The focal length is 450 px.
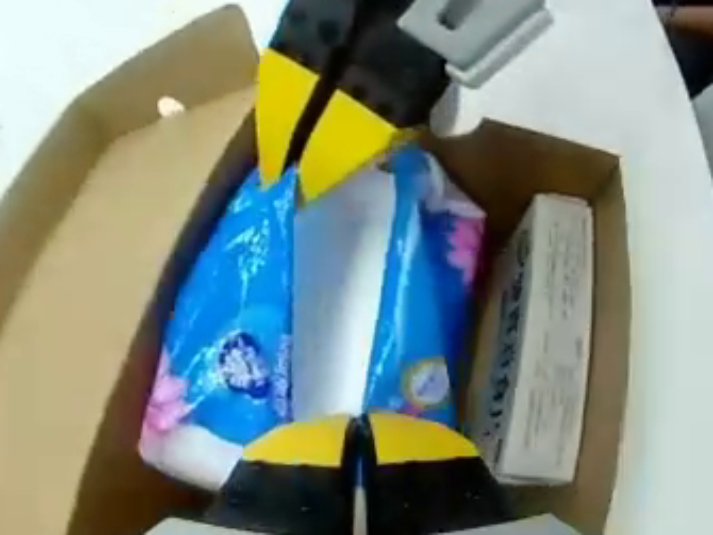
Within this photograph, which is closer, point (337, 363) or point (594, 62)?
point (337, 363)

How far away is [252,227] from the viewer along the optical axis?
137 millimetres

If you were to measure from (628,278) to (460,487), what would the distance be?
0.104 meters

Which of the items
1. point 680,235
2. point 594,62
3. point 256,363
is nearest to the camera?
point 256,363

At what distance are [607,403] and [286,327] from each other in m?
0.106

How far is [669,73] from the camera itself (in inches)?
12.44

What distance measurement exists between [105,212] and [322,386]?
0.143 meters

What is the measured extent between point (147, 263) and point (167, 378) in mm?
42

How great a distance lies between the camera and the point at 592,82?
0.304 metres

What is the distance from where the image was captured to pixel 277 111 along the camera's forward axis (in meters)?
0.125

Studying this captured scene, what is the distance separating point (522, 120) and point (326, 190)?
0.213 metres

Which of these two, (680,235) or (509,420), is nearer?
(509,420)

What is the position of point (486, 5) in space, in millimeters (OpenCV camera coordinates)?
(32, -63, 92)

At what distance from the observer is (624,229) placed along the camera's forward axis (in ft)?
0.477

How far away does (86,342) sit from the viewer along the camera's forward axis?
142 mm

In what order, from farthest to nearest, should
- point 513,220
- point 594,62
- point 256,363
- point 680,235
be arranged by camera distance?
point 594,62
point 680,235
point 513,220
point 256,363

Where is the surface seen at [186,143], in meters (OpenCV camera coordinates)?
(-0.076, -0.053, 0.185)

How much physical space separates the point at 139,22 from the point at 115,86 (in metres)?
0.193

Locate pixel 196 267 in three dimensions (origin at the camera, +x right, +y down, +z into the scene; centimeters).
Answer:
(-5.3, 0.1, 14.4)

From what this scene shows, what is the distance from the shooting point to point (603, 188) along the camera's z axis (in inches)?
6.60

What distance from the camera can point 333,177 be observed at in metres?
0.125

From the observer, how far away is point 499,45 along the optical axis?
0.097m
